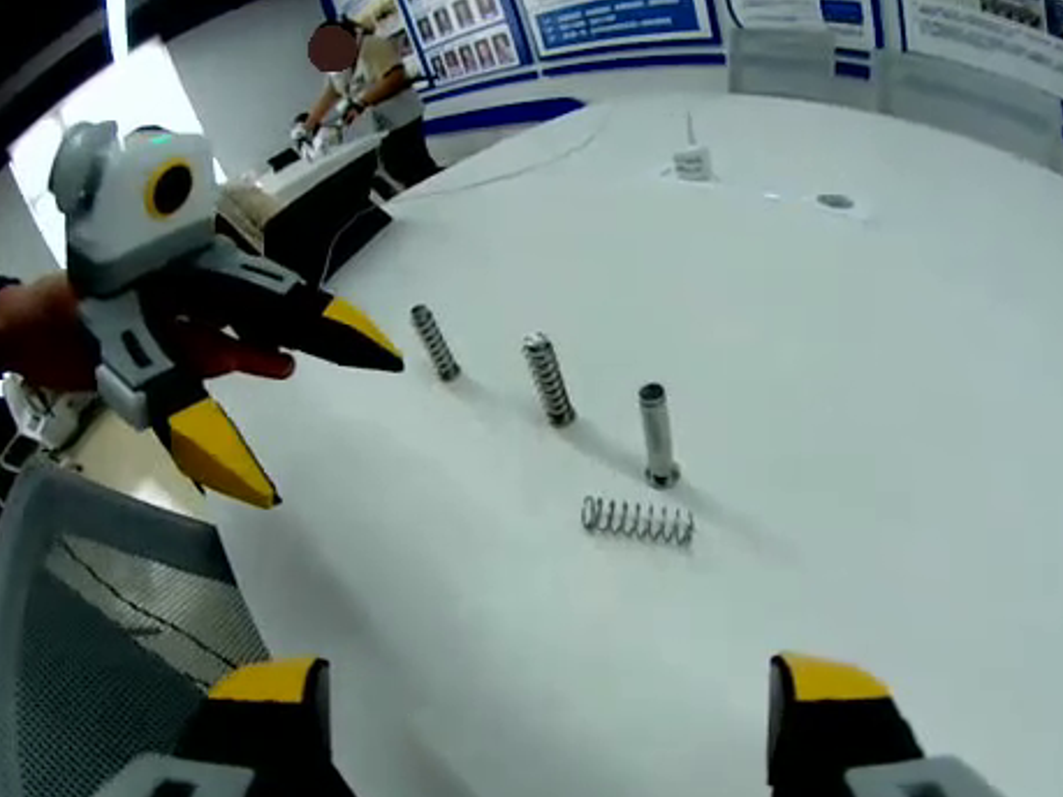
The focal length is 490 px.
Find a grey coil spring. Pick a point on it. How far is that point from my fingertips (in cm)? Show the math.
Where the fingertips would meet: pixel (565, 657), depth ≈ 12.5 cm
Grey coil spring: pixel (605, 515), depth ≈ 23.0 cm
Forward = object depth − fingertip depth = 23.0 − 12.5 = 10.5 cm
Right of the fingertips ≈ 2.2 cm
Down from the fingertips ≈ -2.3 cm
Distance = √(forward² + right² + down²) = √(10.5² + 2.2² + (-2.3)²) = 11.0 cm
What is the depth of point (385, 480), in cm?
28.7
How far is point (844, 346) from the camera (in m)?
0.27
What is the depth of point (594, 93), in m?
2.23
